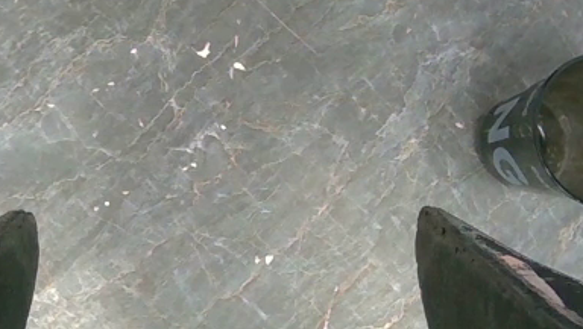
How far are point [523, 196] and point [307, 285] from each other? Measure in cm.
16.6 centimetres
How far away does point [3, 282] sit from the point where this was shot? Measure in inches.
4.8 inches
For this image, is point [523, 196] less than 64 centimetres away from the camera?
yes
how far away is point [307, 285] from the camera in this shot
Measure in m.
0.438 metres
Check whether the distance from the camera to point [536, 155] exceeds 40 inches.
no
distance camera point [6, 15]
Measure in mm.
405 millimetres
